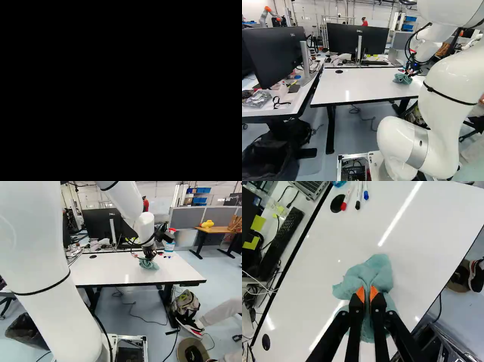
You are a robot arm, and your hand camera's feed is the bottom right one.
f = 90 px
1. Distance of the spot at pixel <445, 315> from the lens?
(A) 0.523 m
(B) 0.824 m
B
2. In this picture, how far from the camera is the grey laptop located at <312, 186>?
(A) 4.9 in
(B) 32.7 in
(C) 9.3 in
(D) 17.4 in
D
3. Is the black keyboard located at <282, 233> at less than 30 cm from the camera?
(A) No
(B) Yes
A
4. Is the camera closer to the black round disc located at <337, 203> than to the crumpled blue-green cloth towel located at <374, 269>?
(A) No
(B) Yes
A
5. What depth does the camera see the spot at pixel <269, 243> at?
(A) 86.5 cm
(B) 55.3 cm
B
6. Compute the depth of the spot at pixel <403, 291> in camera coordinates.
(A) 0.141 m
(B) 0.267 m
B
